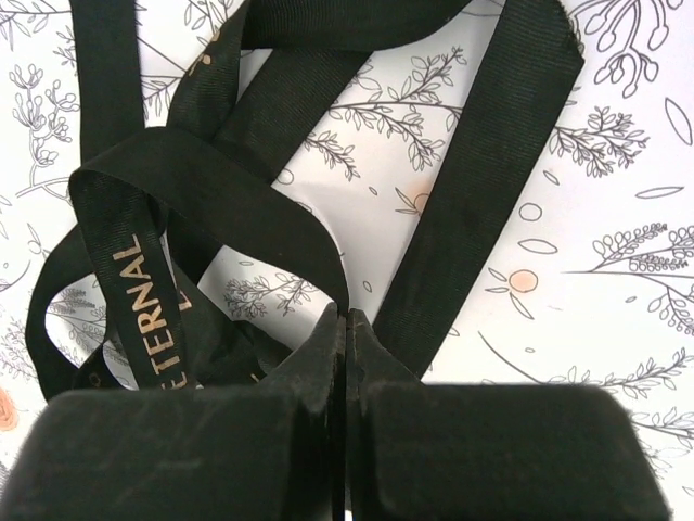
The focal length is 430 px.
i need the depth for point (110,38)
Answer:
5.6 in
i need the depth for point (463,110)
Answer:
4.8 in
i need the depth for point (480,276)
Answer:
5.5 in
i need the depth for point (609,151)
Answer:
4.6 in
